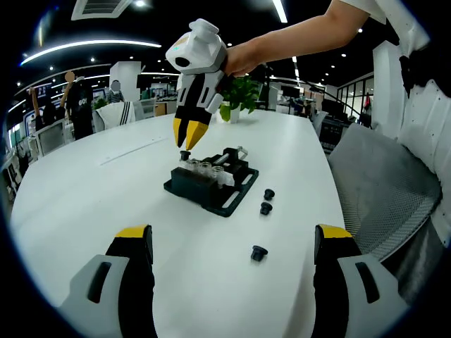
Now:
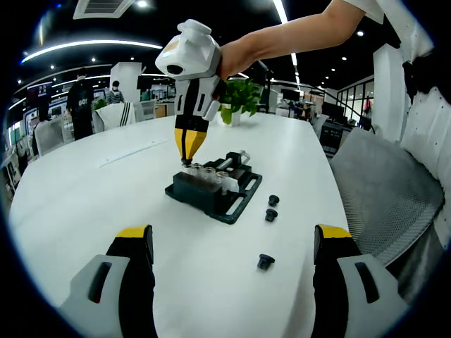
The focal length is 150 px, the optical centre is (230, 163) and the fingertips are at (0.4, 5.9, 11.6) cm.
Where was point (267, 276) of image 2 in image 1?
[260, 267]
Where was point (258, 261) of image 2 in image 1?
[252, 252]
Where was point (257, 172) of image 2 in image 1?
[254, 167]
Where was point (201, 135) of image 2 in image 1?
[202, 126]
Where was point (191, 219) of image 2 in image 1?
[188, 213]
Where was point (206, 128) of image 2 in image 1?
[208, 120]
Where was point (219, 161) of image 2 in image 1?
[216, 157]
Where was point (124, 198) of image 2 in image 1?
[124, 195]
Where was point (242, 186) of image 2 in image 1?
[238, 181]
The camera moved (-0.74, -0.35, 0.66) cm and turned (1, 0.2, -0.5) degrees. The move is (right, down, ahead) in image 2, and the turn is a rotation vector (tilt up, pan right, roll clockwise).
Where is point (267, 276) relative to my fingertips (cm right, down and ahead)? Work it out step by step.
Match in image 1: (260, 267)
Lens distortion: too large to triangulate
Depth by eye ≈ 12.2 cm
Right of the camera ≈ 3.9 cm
Down from the camera ≈ 12.0 cm
Offset = (right, down, depth) − fingertips = (3.9, 12.0, 12.2) − (0.4, 5.9, 11.6) = (3.5, 6.1, 0.6) cm
Would closing now pinch that exact spot? no
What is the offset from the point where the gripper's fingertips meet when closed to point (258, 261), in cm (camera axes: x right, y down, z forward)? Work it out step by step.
Match in image 1: (252, 252)
Lens distortion: too large to triangulate
Depth by eye ≈ 13.5 cm
Right of the camera ≈ 3.1 cm
Down from the camera ≈ 10.7 cm
Offset = (right, down, depth) − fingertips = (3.1, 10.7, 13.5) − (0.4, 5.9, 11.6) = (2.7, 4.8, 1.9) cm
Would closing now pinch that exact spot? no
